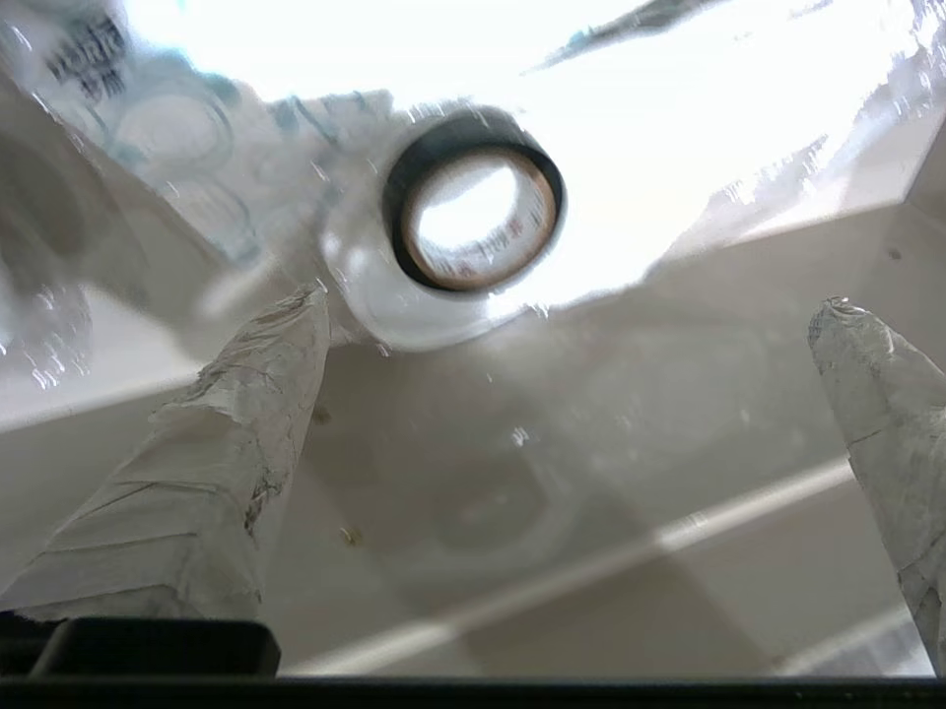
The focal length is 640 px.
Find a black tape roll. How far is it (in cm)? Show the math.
Pixel: (481, 131)
Edges: (396, 260), (542, 150)
Size in pixels = √((542 - 396)² + (260 - 150)²) = 183 px
True size ≈ 6.2 cm
Distance = focal length · true size / size in pixels = 640 · 6.2 / 183 = 21.7 cm
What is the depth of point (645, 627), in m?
0.23
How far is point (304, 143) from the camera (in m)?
0.20
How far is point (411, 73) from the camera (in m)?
0.19
